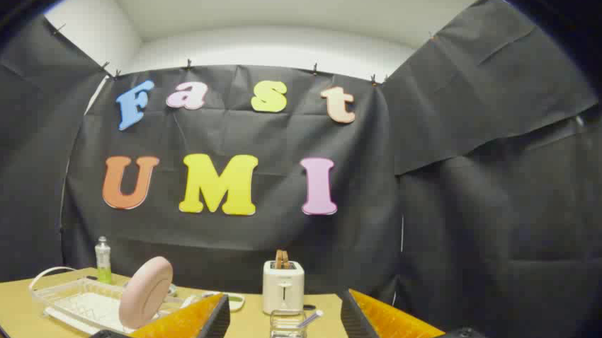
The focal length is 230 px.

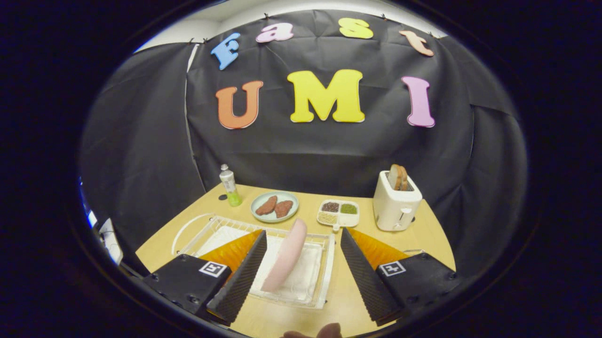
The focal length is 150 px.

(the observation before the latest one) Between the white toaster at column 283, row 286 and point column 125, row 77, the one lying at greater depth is point column 125, row 77.
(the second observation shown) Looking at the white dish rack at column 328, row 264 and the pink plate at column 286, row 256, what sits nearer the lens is the pink plate.
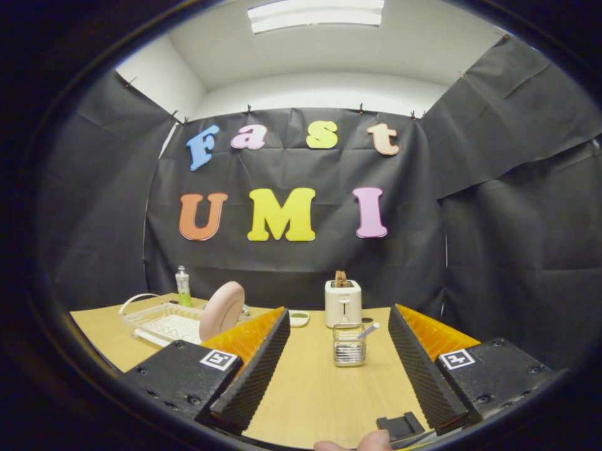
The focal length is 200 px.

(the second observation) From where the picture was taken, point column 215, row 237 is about 41.3 cm away.
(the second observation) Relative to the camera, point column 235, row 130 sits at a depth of 74.5 cm.
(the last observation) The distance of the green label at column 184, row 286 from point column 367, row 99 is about 167.3 cm.
